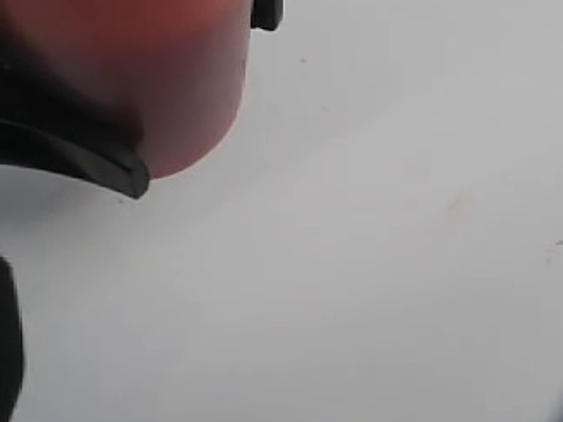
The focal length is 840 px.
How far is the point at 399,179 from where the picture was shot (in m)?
0.351

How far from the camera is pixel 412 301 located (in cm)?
32.0

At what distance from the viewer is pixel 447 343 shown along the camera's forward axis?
1.012ft

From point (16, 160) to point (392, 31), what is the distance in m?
0.212

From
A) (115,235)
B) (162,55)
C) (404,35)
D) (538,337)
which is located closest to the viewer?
(162,55)

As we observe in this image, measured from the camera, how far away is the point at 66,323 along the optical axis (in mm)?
333

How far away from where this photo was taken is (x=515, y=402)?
294mm

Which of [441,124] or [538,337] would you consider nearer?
[538,337]

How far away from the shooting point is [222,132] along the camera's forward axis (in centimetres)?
26.1

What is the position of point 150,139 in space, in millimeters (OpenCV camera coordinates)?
(-36, -20, 235)

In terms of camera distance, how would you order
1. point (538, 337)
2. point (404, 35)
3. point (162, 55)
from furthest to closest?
point (404, 35)
point (538, 337)
point (162, 55)

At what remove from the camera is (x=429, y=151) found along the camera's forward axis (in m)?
0.358

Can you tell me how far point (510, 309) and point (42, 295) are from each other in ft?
0.588

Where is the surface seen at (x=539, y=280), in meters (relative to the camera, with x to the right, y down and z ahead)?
(0.097, 0.026, 0.318)

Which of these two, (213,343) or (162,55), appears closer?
(162,55)

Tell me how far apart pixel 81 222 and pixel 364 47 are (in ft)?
0.501

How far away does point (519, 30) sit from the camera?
15.47 inches

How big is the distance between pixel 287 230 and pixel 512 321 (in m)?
0.094

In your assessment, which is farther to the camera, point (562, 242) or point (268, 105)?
point (268, 105)

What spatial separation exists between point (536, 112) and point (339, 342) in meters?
0.137

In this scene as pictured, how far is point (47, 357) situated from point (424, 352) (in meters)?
0.139

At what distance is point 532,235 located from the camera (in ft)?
1.081

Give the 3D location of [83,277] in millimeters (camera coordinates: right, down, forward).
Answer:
(-78, 26, 344)
